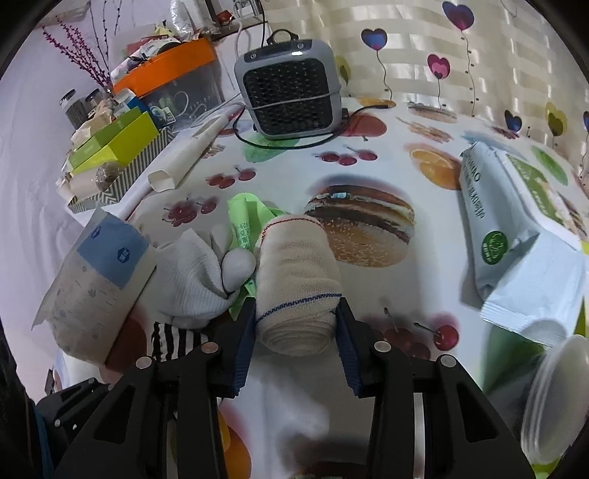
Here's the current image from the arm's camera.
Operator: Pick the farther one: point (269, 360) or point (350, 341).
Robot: Point (269, 360) is deeper.
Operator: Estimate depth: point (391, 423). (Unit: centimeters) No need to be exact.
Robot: It's roughly 4 centimeters from the lens.
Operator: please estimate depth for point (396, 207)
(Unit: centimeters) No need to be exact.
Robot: 18 centimeters, roughly.
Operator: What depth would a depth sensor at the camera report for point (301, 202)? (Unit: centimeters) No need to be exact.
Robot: Looks like 21 centimeters.
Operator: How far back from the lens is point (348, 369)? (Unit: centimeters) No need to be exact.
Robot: Depth: 8 centimeters.
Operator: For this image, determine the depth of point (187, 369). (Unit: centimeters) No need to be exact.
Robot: Roughly 6 centimeters from the viewpoint.
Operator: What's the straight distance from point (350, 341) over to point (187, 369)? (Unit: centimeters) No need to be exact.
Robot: That's roughly 6 centimeters.
